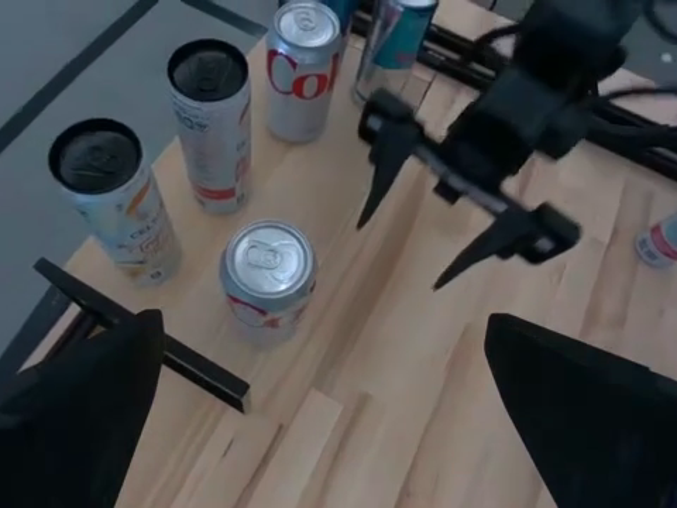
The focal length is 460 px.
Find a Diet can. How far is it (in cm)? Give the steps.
Location: (267, 270)
Opposite edges: (222, 283), (313, 283)
Span in pixels = 313 − 222 = 91 px
Physical span ≈ 5.8 cm
Depth = focal length × physical span ÷ span in pixels = 460 × 5.8 ÷ 91 = 29.3 cm
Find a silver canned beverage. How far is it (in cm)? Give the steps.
Location: (382, 68)
Opposite edges: (366, 43), (416, 57)
Span in pixels = √((416 − 366)² + (57 − 43)²) = 52 px
Physical span ≈ 5.0 cm
Depth = focal length × physical span ÷ span in pixels = 460 × 5.0 ÷ 52 = 44.2 cm
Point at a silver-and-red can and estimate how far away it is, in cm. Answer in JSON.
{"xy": [303, 35], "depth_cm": 37.0}
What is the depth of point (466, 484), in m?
0.497
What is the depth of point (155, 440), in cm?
48.8
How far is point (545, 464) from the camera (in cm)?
8.7
